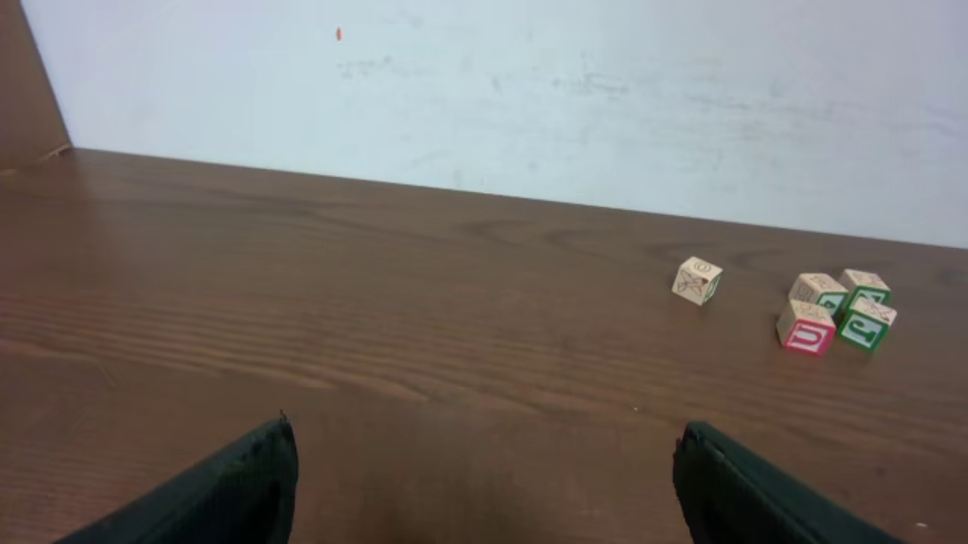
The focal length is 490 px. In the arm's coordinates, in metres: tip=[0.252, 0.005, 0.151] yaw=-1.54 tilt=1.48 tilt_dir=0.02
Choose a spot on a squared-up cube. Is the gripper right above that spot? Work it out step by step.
Squared-up cube: at (698, 278)
Where the gripper would land: below the picture
Gap right in the picture: about 0.204 m
Gap up in the picture: about 0.306 m
Picture right, in the arm's axes = (cos(yaw), sin(yaw)) = (cos(-1.54), sin(-1.54)) = (0.031, -1.000)
Picture up, in the arm's axes = (-sin(yaw), cos(yaw)) = (1.000, 0.031)
Move = gap right * picture right + gap up * picture up = 0.204 * (0.031, -1.000) + 0.306 * (1.000, 0.031) = (0.312, -0.195) m
New position = tip + move = (0.252, 0.005) + (0.312, -0.195) = (0.564, -0.190) m
Length of the move = sqrt(0.312^2 + (-0.195)^2) = 0.368 m
Lined up (within 0.02 m)? 0.368 >= 0.02, so no
